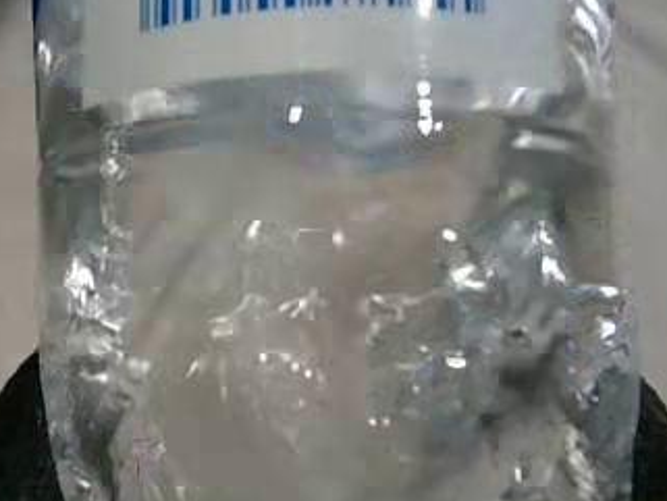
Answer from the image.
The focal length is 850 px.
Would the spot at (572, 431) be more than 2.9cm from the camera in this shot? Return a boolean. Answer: true
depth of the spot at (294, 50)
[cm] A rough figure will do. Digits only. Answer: 6
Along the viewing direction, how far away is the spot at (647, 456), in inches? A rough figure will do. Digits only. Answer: 3
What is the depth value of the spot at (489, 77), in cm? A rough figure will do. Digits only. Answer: 7
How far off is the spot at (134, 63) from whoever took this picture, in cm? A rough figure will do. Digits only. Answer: 7
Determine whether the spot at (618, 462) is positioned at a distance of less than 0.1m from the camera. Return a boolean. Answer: true
